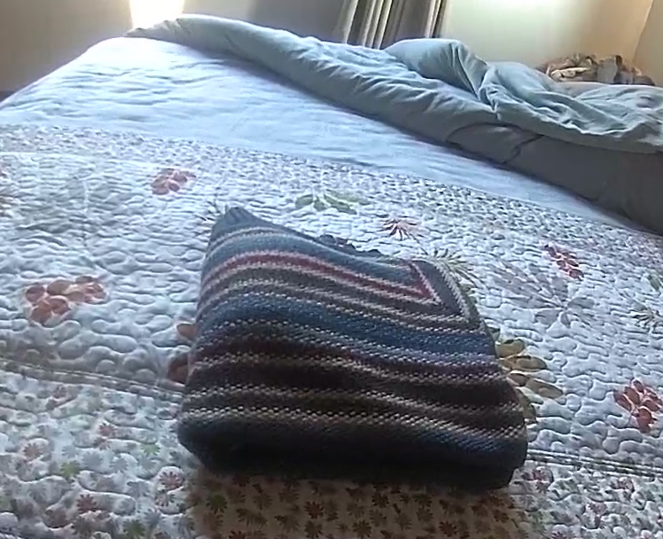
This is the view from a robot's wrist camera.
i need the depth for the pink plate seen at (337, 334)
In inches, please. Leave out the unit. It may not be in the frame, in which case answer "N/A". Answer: N/A
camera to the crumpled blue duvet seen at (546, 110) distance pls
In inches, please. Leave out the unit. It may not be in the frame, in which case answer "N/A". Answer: 47.1
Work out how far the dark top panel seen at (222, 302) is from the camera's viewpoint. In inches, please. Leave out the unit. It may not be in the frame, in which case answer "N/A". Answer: N/A
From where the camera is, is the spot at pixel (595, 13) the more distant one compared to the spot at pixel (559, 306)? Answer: yes
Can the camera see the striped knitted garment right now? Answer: yes
